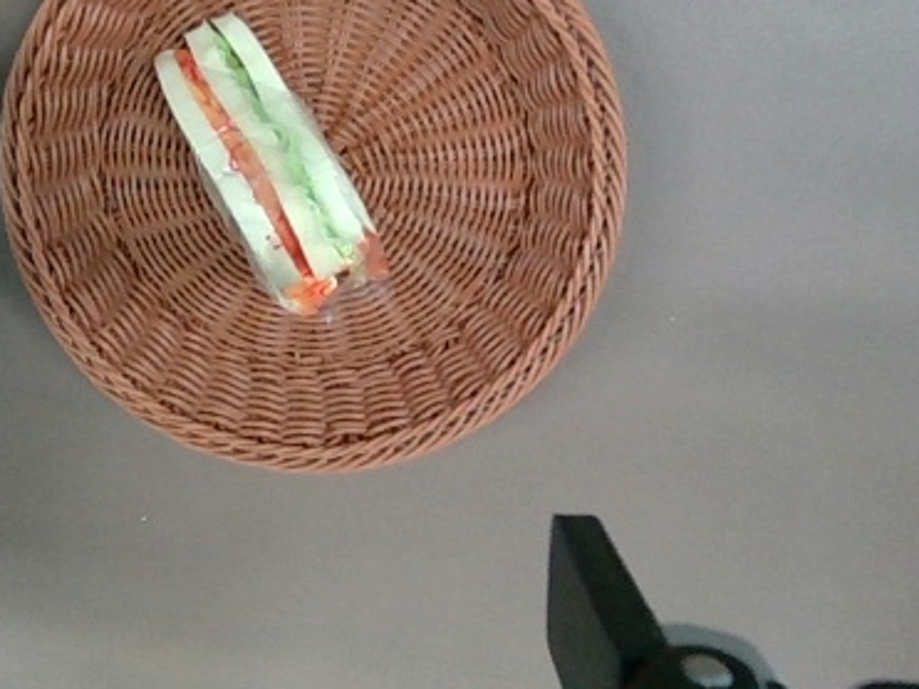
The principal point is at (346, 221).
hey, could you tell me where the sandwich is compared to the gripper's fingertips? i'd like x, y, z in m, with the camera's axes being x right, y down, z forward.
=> (-0.022, -0.076, 0.243)
